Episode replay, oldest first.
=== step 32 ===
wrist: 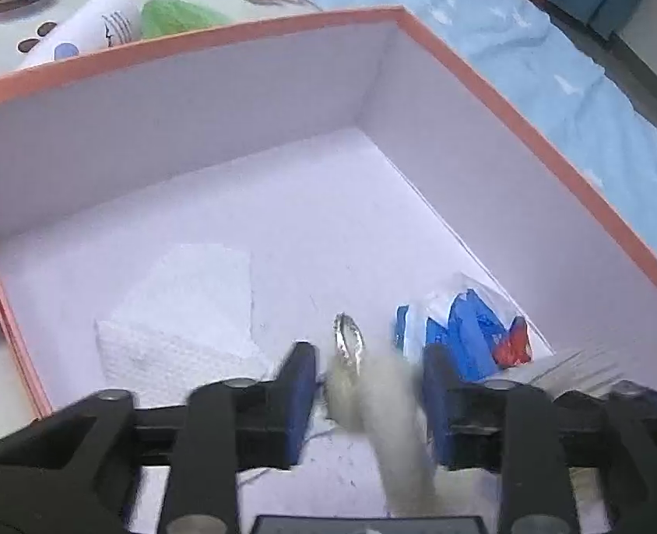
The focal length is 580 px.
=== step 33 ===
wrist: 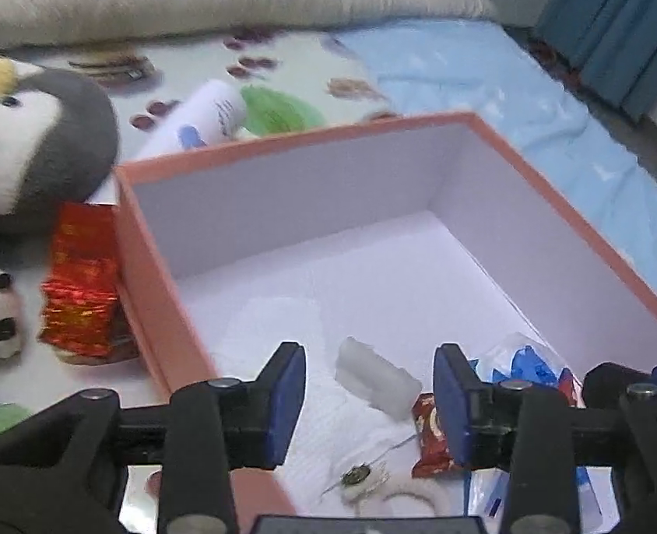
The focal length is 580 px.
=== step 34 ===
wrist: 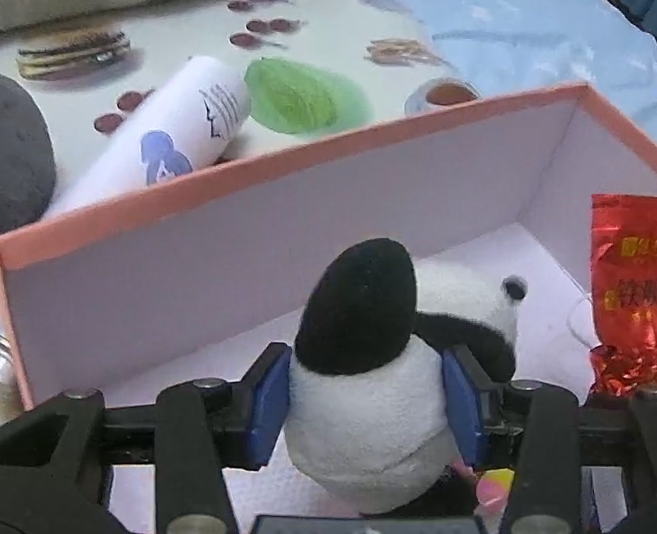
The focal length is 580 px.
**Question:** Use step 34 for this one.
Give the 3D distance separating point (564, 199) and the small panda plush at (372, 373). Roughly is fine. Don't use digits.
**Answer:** Twenty-five centimetres

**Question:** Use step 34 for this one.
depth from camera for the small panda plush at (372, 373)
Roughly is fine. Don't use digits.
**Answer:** Fourteen centimetres

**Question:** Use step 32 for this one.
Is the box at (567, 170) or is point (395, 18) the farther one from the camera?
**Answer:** Point (395, 18)

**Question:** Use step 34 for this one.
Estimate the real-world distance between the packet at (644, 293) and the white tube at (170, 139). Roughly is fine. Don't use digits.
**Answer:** Twenty-five centimetres

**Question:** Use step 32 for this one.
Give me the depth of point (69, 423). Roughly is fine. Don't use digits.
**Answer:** Nine centimetres

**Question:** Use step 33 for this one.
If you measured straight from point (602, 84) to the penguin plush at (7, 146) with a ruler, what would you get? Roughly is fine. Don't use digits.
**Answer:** Two hundred thirty-three centimetres

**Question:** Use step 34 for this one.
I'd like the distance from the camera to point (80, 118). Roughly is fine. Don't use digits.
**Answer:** Thirty-seven centimetres

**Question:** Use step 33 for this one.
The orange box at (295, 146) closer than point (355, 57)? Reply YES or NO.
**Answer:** YES

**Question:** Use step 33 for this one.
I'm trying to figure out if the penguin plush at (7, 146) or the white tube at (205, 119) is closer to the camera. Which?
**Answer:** The penguin plush

